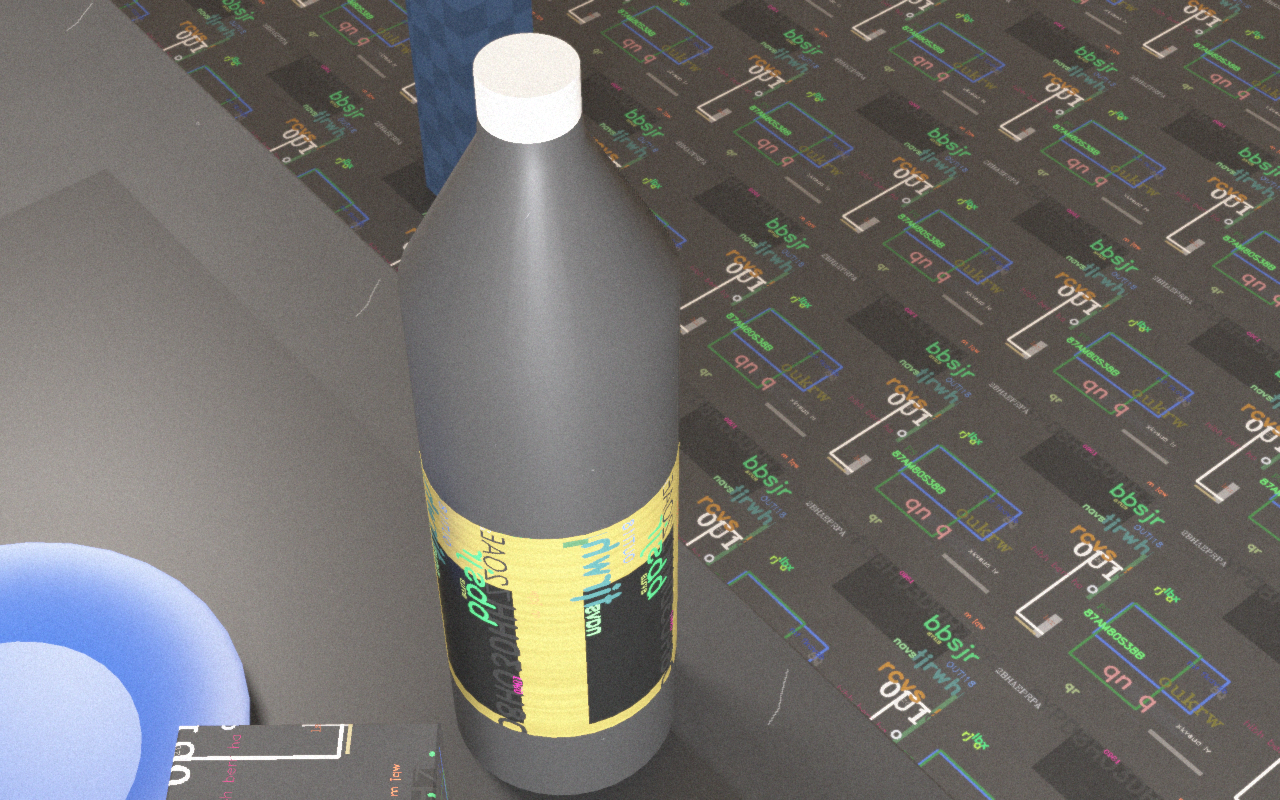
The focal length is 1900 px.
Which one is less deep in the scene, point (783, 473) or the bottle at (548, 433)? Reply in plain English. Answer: Pretty sure it's the bottle at (548, 433).
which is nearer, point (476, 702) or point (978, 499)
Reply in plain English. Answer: Point (476, 702) is closest.
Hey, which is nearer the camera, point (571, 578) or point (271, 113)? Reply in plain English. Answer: The nearer one is point (571, 578).
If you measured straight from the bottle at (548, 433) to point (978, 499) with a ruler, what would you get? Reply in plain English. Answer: Best guess: 1431 mm.
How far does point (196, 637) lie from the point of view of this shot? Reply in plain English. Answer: It's about 765 mm away.
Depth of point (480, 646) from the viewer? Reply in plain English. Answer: 673 mm.
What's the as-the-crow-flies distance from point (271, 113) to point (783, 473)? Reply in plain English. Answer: My estimate is 863 mm.
